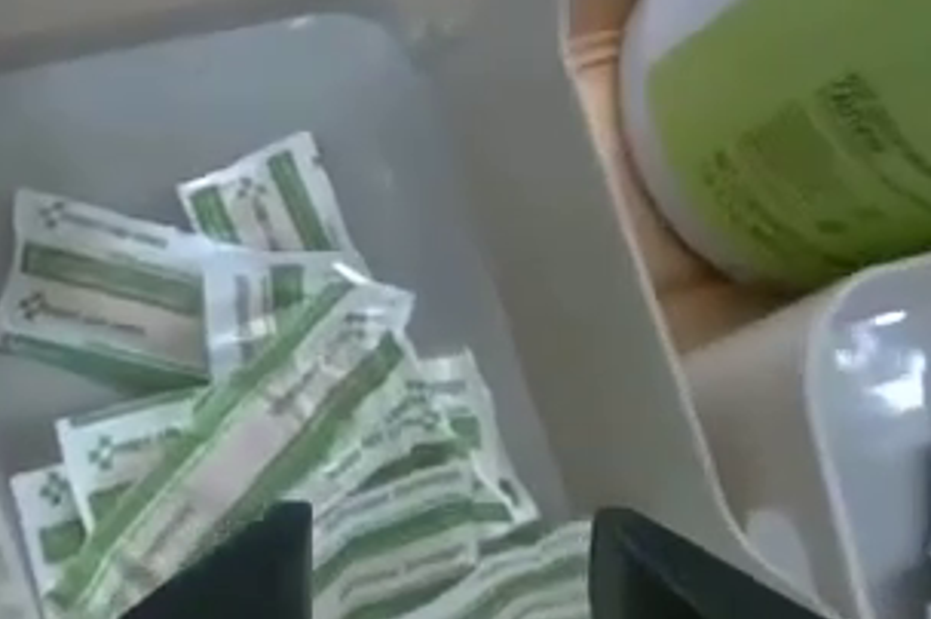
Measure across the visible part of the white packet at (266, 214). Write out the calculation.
Physical size ~ 3.0 cm
Edge pixels: (209, 238), (332, 189)
Size in the image = sqrt((332 - 209)**2 + (238 - 189)**2) = 132 px
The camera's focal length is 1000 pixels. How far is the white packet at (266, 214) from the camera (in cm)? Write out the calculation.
Distance = focal length * physical size / size in the image = 1000 * 3.0 / 132 = 22.7 cm
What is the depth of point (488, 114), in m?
0.228
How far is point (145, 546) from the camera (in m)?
0.188
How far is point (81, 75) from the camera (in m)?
0.220
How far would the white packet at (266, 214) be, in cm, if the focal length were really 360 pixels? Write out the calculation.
Distance = focal length * physical size / size in the image = 360 * 3.0 / 132 = 8.2 cm
